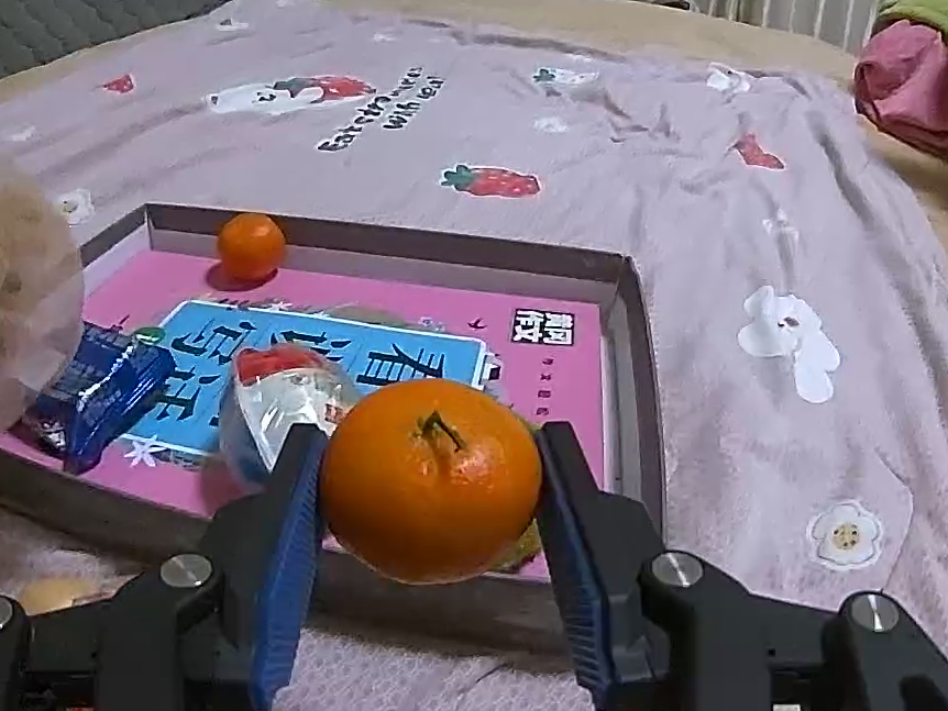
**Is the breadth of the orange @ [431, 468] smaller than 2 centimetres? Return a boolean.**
false

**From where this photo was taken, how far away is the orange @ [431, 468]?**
9.8 centimetres

